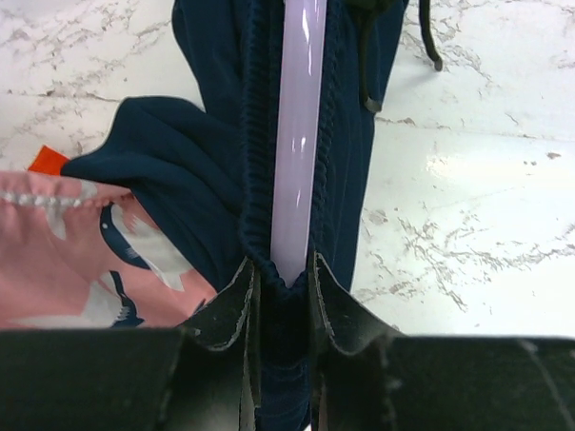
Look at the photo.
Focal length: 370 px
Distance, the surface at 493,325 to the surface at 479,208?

9.0 cm

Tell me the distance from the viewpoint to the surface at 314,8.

12.7 cm

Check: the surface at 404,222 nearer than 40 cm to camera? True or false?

True

